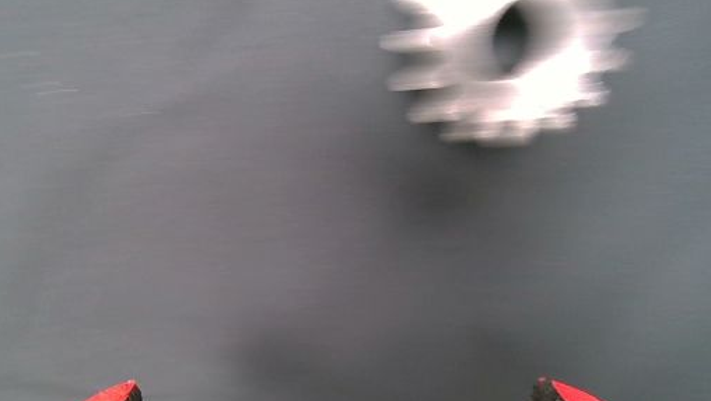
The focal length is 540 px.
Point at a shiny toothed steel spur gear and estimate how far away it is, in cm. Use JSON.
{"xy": [518, 23], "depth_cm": 11.3}
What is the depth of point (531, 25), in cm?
11.3
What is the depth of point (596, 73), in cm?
12.6
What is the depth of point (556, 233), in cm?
14.3
